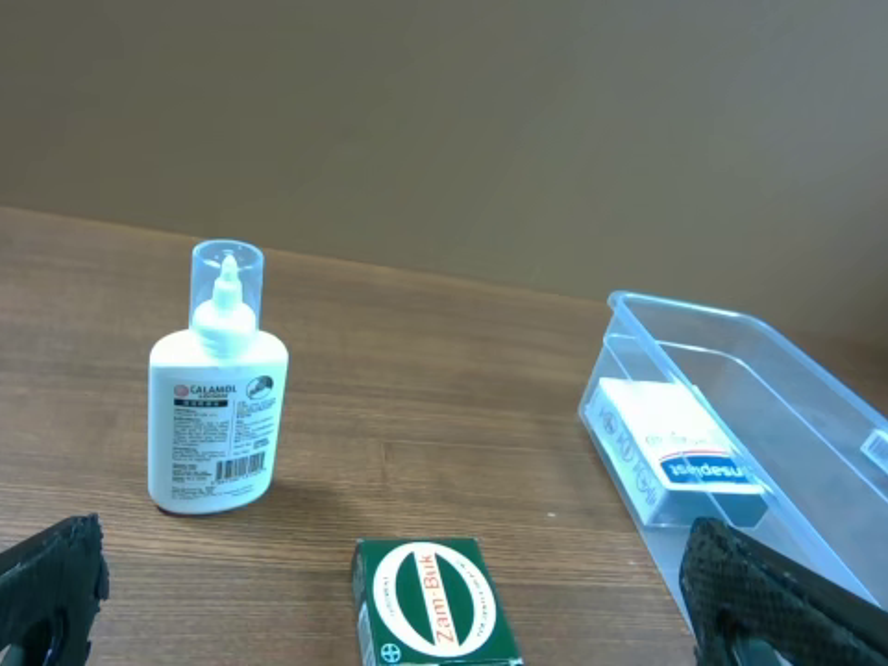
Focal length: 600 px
Prompt: How far does the bottle at 221,407 lie from the point of view of this shot?
a: 457 mm b: 273 mm c: 164 mm
Response: b: 273 mm

Prompt: Can the hand, opened 100 mm, get around the bottle at 221,407?
a: No b: Yes
Response: b: Yes

Prompt: Tell me: the green box at 437,602 or the container at 840,426, which is nearer the camera?
a: the green box b: the container
Response: a: the green box

Prompt: what is distance between the bottle at 221,407 and the container at 840,426
a: 791 mm b: 376 mm
Response: b: 376 mm

